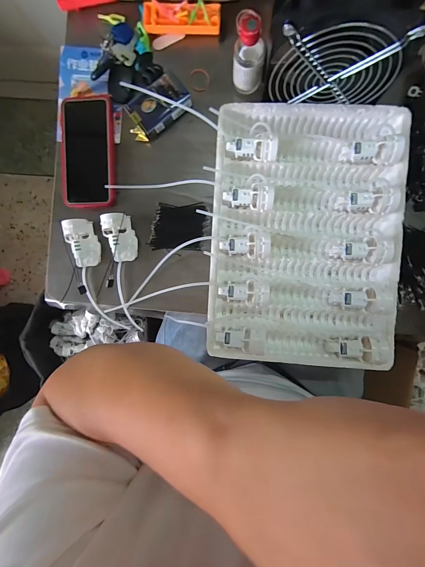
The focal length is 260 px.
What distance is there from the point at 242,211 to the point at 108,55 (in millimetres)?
301

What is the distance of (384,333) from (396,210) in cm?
16.1

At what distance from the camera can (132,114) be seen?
14.85 inches

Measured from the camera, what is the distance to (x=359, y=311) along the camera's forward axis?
0.354 metres

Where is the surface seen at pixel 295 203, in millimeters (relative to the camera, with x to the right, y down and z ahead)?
(121, -116, 380)

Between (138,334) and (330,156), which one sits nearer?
(330,156)

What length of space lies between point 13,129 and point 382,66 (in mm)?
1487

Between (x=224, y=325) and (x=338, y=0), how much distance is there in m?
0.364

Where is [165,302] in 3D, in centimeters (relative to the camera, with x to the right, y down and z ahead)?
(-7.4, 3.0, 41.0)

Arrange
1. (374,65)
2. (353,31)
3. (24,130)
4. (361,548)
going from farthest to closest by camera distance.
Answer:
(24,130)
(374,65)
(353,31)
(361,548)

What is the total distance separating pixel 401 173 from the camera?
340 millimetres

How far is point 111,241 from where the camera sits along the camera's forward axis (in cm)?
37.3

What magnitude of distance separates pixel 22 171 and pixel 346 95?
1.412 m

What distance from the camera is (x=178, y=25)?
0.385 meters

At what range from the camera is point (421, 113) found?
0.352 meters

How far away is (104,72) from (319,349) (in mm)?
514

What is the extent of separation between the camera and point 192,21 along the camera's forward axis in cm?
38.3

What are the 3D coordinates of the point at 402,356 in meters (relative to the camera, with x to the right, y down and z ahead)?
(0.331, 0.127, 0.455)

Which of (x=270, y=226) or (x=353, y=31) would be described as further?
(x=270, y=226)

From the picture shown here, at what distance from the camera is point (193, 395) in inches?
5.34

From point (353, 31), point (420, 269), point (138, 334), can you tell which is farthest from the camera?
point (138, 334)

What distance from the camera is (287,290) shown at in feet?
1.262

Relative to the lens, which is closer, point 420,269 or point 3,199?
point 420,269
